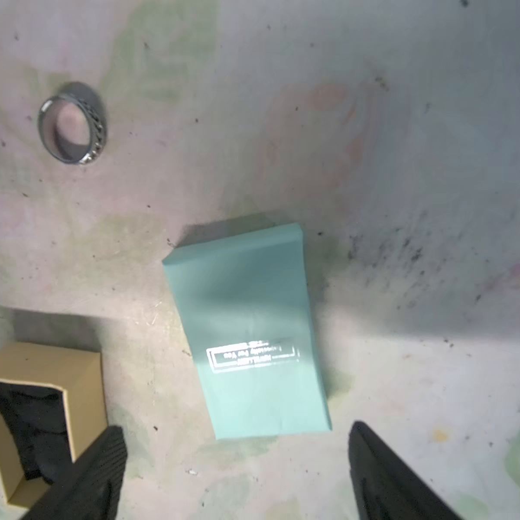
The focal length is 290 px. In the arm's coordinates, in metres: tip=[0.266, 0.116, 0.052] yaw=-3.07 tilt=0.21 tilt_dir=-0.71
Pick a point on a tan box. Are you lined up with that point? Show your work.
Tan box: pixel (26, 363)
Going straight down, the gripper lands at: (239, 383)
Offset right in the image ≈ -0.098 m
Offset up in the image ≈ -0.002 m
Image right, in the arm's axes = (cos(yaw), sin(yaw)) = (cos(-3.07), sin(-3.07)) = (-0.997, -0.072)
Image up, in the arm's axes = (-sin(yaw), cos(yaw)) = (0.072, -0.997)
Move = offset right * image right + offset up * image up = -0.098 * (-0.997, -0.072) + (-0.002) * (0.072, -0.997) = (0.098, 0.009) m
Goal = tip + move = (0.266, 0.116) + (0.098, 0.009) = (0.364, 0.125) m
Distance to move = sqrt(0.098^2 + 0.009^2) = 0.098 m
Lined up (within 0.02 m)? 0.098 >= 0.02, so no
